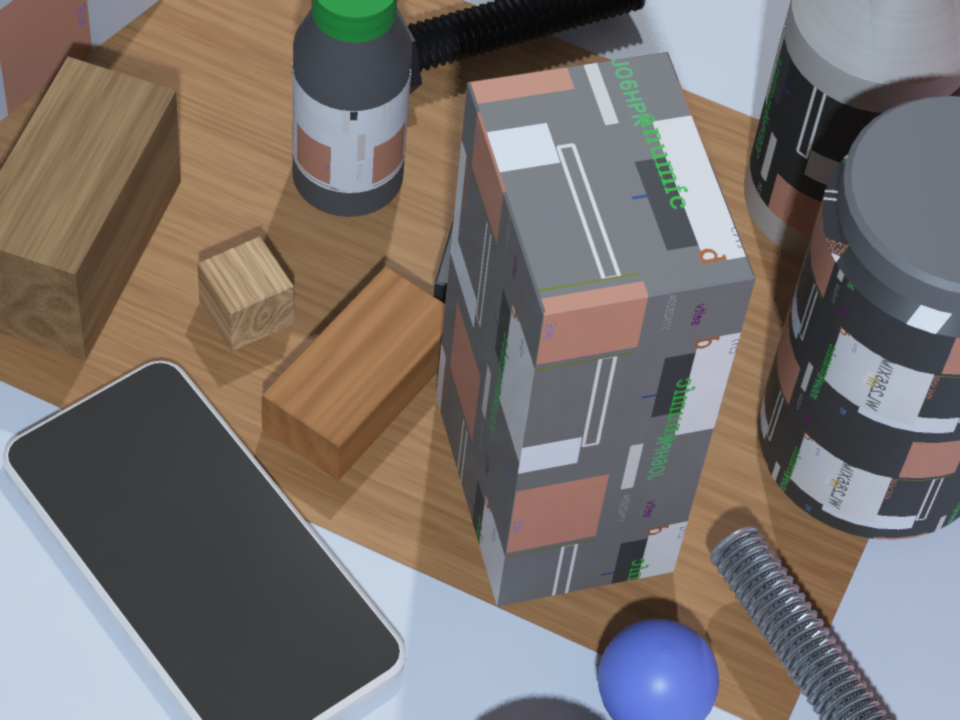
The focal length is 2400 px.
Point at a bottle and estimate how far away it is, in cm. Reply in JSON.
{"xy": [350, 105], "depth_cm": 85.7}
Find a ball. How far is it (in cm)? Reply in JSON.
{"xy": [658, 673], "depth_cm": 77.1}
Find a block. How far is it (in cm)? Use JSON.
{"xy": [357, 374], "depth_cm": 84.4}
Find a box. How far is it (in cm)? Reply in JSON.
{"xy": [585, 322], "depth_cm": 68.6}
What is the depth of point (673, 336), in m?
0.70
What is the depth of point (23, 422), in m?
0.85
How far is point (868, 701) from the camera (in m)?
0.78
